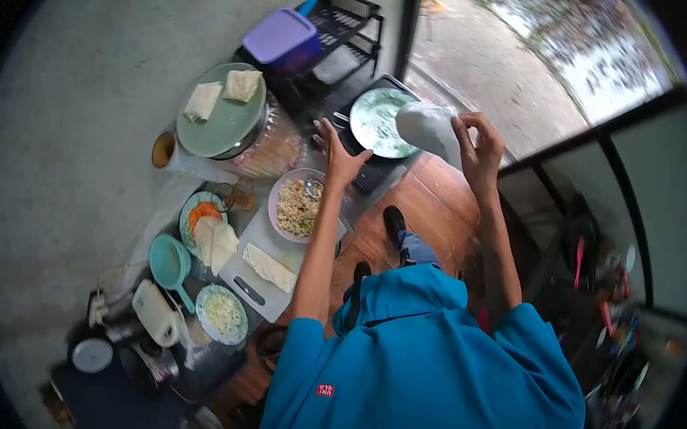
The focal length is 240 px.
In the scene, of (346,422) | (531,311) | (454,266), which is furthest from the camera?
(454,266)

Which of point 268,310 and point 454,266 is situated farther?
point 454,266

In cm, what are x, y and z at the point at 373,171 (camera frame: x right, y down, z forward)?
(8.4, -12.0, 66.2)

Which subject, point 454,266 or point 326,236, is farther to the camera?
point 454,266

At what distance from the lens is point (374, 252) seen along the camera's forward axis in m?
1.447

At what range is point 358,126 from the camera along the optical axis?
0.646m

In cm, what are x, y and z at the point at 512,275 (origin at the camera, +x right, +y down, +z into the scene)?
(27.7, 9.6, 31.7)

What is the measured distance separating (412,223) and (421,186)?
23.8 centimetres

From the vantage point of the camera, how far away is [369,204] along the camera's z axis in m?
0.679

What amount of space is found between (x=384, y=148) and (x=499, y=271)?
0.442m

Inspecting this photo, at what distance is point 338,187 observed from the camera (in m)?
0.448

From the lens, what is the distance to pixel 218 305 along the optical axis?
0.692 metres

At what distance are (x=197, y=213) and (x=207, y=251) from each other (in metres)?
0.141

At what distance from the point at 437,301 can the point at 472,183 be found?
0.270 metres

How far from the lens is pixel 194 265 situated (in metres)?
0.714

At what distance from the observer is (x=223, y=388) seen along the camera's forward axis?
1.204 m

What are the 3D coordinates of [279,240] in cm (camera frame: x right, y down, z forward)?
(-18.7, 7.6, 68.5)

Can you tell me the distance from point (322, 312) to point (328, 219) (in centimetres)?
16.2

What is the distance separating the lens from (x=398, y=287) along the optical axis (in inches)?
21.59

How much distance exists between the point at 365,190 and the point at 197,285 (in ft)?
2.175

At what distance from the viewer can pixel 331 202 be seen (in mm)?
436

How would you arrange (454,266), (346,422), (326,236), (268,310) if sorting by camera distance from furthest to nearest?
1. (454,266)
2. (268,310)
3. (326,236)
4. (346,422)

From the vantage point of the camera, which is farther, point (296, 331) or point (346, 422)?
point (296, 331)
